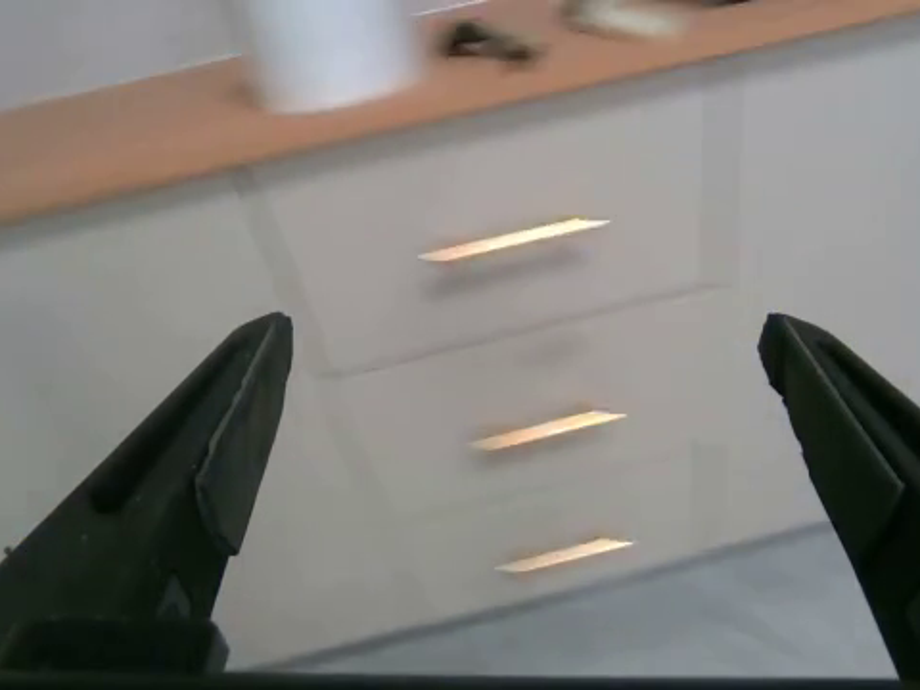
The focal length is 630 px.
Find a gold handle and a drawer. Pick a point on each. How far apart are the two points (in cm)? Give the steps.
Gold handle: at (459, 252), depth ≈ 54.9 cm
Drawer: at (633, 363), depth ≈ 67.1 cm
Gap in the image plane ≈ 20.8 cm
Depth gap = 67.1 - 54.9 = 12.2 cm
Distance = sqrt(gap in the image plane^2 + depth gap^2) = sqrt(20.8^2 + 12.2^2) = 24.1 cm
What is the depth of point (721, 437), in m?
0.769
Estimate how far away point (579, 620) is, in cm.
90.2
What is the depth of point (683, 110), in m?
0.520
